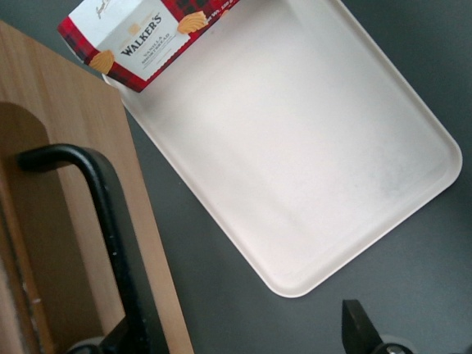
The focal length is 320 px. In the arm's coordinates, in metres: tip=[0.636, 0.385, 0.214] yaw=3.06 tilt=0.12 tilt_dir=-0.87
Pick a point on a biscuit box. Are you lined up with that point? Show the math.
Biscuit box: pixel (126, 38)
Spot straight below the gripper: (275, 232)
Error right in the picture: about -0.133 m
Error up in the picture: about 0.202 m
Picture right, in the arm's axes = (cos(yaw), sin(yaw)) = (cos(3.06), sin(3.06)) = (-0.997, 0.082)
Picture up, in the arm's axes = (-sin(yaw), cos(yaw)) = (-0.082, -0.997)
Move = error right * picture right + error up * picture up = -0.133 * (-0.997, 0.082) + 0.202 * (-0.082, -0.997) = (0.116, -0.212) m
New position = tip + move = (0.636, 0.385) + (0.116, -0.212) = (0.752, 0.173) m
Distance to move = sqrt(0.116^2 + (-0.212)^2) = 0.242 m
Lined up (within 0.02 m)? 0.242 >= 0.02, so no
